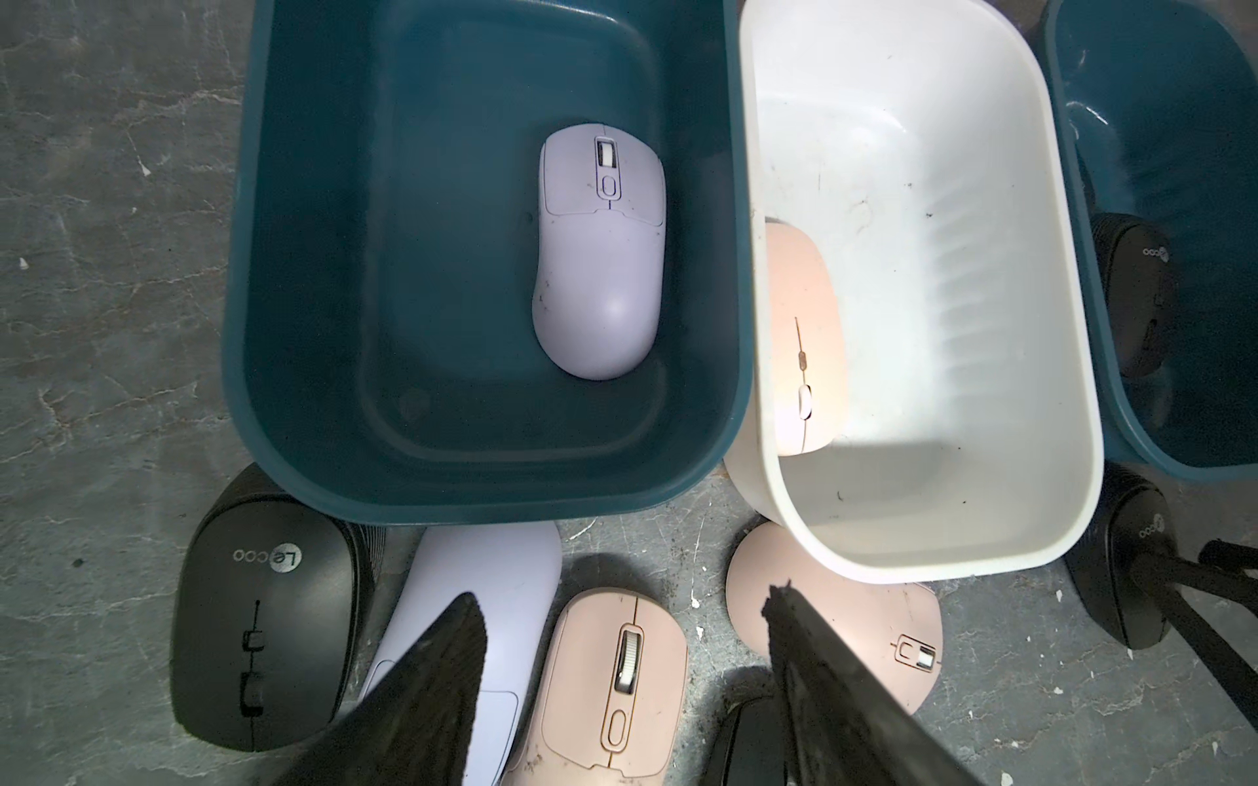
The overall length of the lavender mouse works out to 109 mm.
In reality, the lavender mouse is 53 mm wide.
